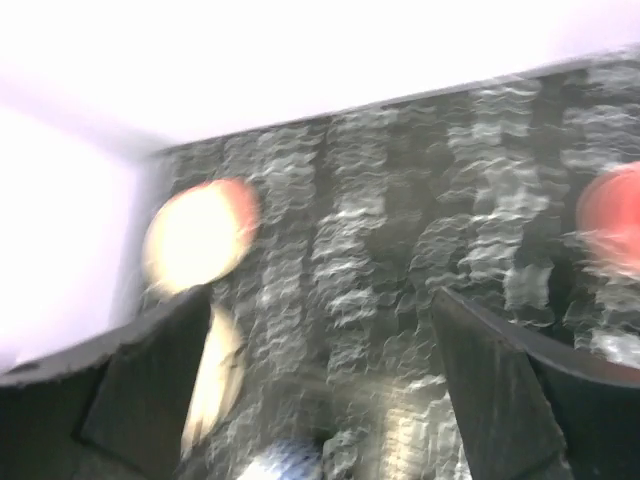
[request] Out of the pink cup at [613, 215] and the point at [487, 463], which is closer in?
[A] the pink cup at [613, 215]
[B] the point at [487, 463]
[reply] B
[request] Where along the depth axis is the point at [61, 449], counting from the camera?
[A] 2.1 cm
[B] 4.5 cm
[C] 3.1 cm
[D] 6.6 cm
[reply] D
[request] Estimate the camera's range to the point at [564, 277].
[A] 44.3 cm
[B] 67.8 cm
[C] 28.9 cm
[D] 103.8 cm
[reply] A
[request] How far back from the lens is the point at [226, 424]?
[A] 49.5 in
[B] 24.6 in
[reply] B
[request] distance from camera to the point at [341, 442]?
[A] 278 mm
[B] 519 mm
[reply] B
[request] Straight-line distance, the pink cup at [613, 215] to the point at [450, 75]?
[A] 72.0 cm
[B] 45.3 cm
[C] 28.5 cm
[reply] C
